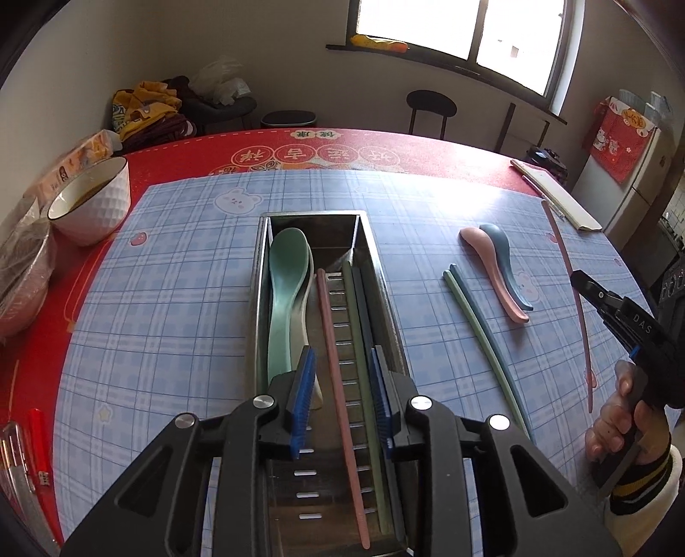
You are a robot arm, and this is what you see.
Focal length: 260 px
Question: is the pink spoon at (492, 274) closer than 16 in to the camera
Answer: Yes

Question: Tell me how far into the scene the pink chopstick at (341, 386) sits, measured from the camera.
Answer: 17.3 cm

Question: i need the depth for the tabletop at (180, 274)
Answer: 22.4 cm

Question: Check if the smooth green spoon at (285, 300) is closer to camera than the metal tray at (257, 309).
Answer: No

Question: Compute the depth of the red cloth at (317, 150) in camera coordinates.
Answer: 40.7 cm

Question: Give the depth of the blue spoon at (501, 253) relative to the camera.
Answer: 26.8 cm

